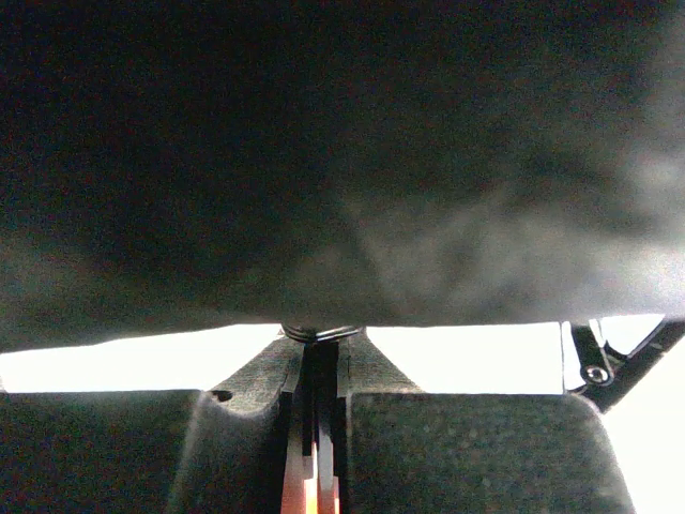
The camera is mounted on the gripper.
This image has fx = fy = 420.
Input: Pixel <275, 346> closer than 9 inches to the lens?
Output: yep
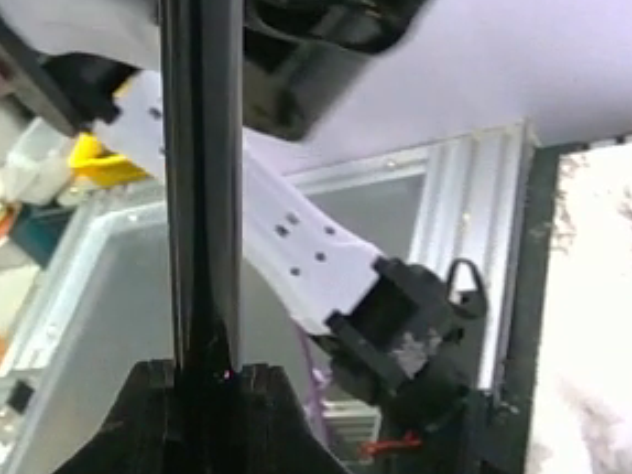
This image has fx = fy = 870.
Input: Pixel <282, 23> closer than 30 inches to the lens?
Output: yep
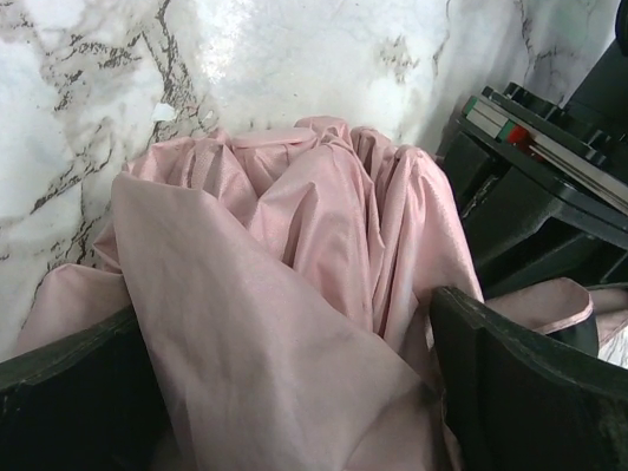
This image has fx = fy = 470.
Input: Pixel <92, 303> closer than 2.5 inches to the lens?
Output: nope
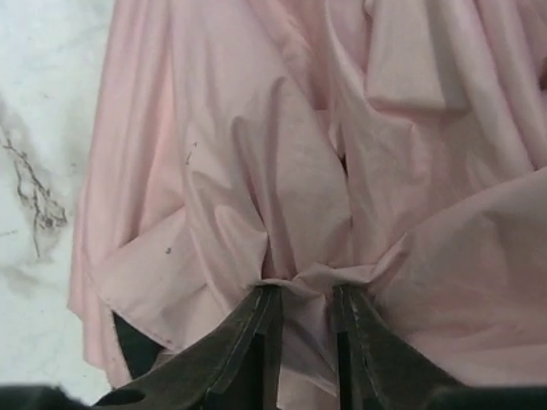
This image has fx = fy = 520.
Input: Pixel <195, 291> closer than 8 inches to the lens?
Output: yep
